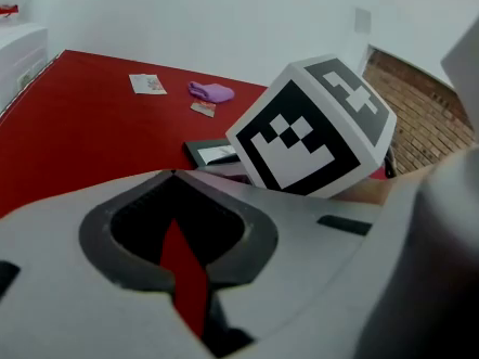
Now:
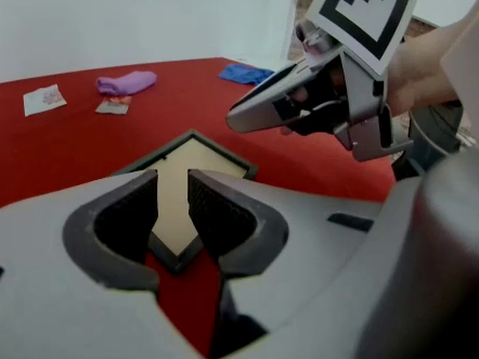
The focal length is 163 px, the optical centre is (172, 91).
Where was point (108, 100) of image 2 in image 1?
[198, 102]
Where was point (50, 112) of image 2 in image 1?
[154, 97]
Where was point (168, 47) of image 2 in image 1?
[243, 68]
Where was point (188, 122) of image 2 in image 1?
hidden
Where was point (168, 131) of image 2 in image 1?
hidden
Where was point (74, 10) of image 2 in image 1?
[181, 17]
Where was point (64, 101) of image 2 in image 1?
[165, 91]
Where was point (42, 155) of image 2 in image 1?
[157, 129]
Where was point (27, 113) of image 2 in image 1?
[135, 91]
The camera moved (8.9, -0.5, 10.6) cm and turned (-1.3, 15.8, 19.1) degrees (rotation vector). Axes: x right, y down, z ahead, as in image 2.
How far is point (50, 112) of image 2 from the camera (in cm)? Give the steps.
Match in image 1: (154, 97)
Lens distortion: too large to triangulate
Estimated depth: about 26.8 cm
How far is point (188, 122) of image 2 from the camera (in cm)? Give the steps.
Match in image 1: hidden, so can't triangulate
Estimated depth: about 29.3 cm
